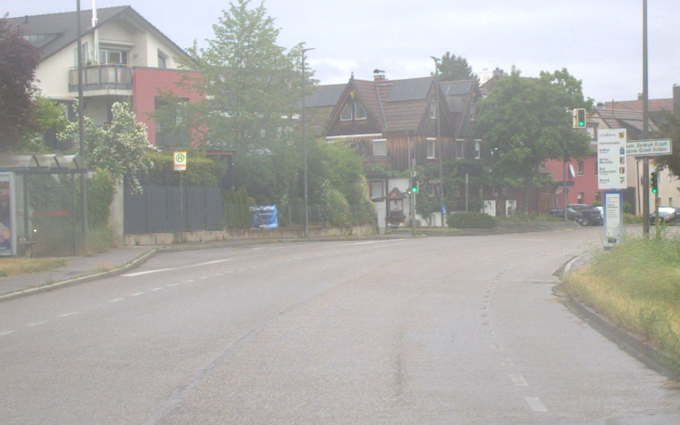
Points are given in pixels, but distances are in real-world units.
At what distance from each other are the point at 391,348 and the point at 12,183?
26166 millimetres

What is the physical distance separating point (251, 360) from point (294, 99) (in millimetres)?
61618

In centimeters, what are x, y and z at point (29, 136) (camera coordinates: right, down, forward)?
(-794, -194, 4713)

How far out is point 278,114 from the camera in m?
79.9

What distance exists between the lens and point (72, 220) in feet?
169

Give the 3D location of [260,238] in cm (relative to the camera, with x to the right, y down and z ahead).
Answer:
(-297, 96, 6856)

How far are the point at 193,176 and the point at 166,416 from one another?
53.6m

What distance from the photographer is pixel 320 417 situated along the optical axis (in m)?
13.5

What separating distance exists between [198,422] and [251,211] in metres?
61.9

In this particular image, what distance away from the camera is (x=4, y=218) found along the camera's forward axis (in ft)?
147

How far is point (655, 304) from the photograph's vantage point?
2353 centimetres

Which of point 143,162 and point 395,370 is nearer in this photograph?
point 395,370

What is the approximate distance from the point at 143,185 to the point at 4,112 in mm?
14129

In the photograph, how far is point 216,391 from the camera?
49.6ft

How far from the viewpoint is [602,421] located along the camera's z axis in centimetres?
1342

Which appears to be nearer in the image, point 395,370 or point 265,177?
point 395,370

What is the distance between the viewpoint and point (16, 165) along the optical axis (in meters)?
44.9

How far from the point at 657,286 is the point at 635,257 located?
5630mm

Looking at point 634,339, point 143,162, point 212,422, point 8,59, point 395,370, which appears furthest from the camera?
point 143,162

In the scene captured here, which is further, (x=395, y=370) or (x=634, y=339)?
(x=634, y=339)

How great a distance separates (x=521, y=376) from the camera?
16.8m

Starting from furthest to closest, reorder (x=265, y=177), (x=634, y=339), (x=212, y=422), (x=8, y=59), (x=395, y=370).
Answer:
(x=265, y=177), (x=8, y=59), (x=634, y=339), (x=395, y=370), (x=212, y=422)

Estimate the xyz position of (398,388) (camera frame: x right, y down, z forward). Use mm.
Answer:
(491, 1479, 15490)
